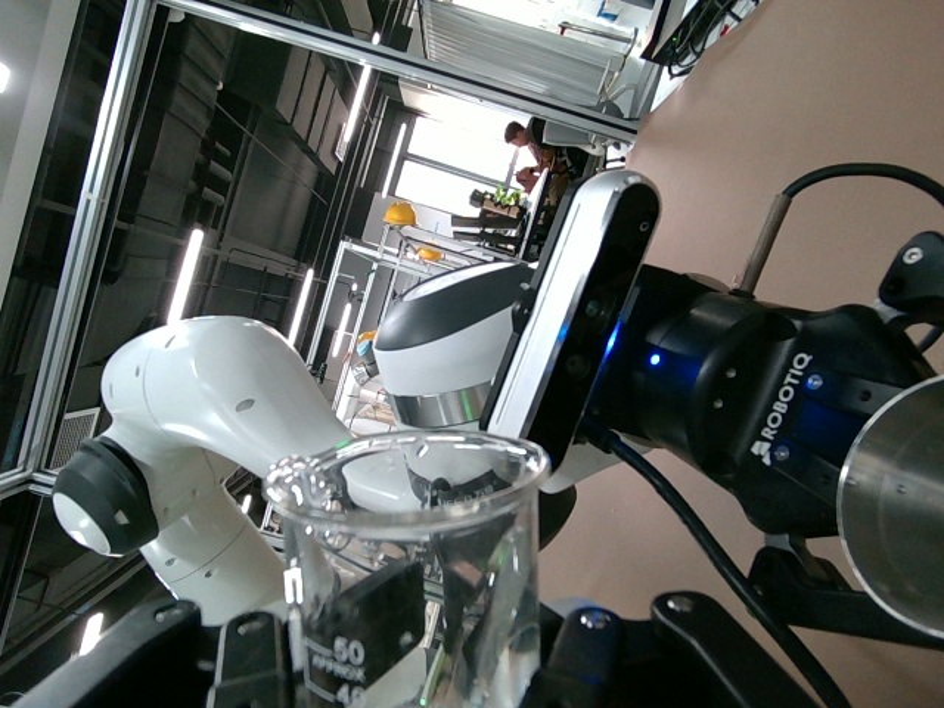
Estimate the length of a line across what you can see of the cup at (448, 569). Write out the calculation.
Real span ≈ 4.3 cm
Opposite edges: (286, 569), (536, 569)
Apparent span = 536 - 286 = 250 px
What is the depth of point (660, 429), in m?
0.243
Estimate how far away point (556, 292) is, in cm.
22.1
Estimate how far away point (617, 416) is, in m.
0.259
